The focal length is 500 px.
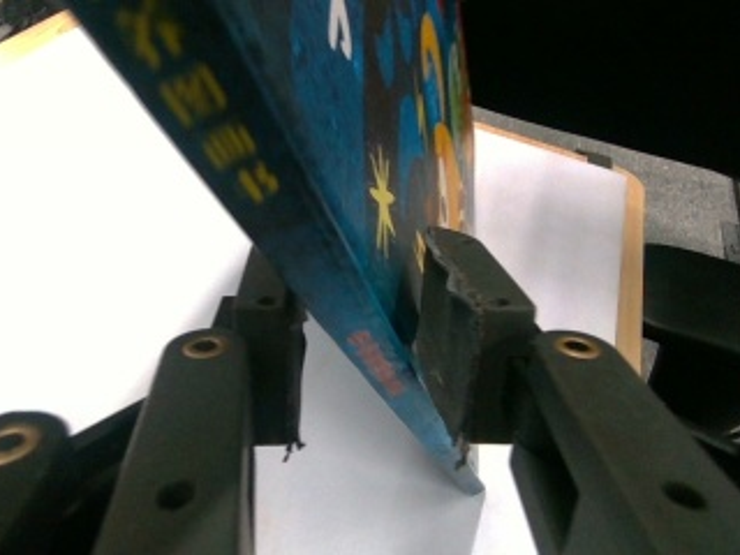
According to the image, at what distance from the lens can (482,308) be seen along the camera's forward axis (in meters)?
0.082

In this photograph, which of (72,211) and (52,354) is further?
(72,211)

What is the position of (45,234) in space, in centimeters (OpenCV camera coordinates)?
(-20.5, -2.7, 30.1)

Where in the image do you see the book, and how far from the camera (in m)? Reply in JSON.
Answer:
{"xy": [338, 174], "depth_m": 0.068}

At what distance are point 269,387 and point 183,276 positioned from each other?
234mm

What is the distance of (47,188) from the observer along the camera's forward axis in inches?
12.88

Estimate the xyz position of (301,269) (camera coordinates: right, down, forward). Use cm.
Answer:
(-1.0, -0.1, 7.3)

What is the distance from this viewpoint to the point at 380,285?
8.6 cm

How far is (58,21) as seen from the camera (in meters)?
0.472

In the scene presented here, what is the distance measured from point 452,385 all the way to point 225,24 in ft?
0.231

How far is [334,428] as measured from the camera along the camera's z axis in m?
0.251

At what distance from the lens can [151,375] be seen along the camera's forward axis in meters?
0.253

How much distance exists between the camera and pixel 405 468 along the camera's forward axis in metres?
0.245

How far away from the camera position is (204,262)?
30.6 cm

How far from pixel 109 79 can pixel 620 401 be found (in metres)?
0.477

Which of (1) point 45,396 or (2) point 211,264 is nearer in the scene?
(1) point 45,396

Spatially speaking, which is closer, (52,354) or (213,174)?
(213,174)

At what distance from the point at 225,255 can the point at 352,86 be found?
0.822 ft
